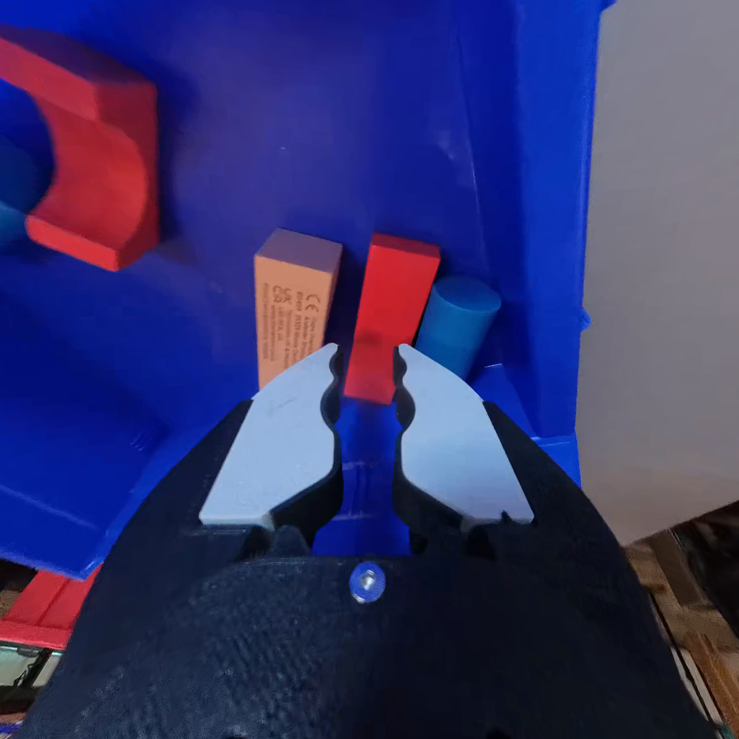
Is the surface at [522, 624] nearer to the camera than the surface at [169, 177], or the other way round? Tell me briefly.
Should be the surface at [522, 624].
Estimate the camera's range to the surface at [318, 546]. (in mm) Tell me briefly.
Approximately 146 millimetres.
Find the difference in distance from the camera, the surface at [709, 50] versus the surface at [662, 703]. (in mm) Tell me briefly.
About 50 millimetres further away.
What's the spatial distance between the surface at [318, 546] and the surface at [489, 356]? (in mm) Tell me briefly.
My estimate is 131 millimetres.
Is the surface at [699, 123] in excess of 40 millimetres from the lens? True or false?
true
Camera-to-surface at [489, 356] range? (in mm) Tell me briefly.
It's 171 millimetres away.
